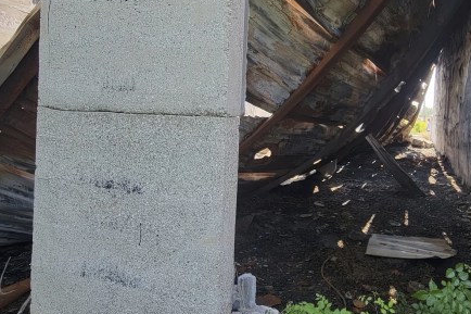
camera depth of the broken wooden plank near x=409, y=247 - 290.0 cm.
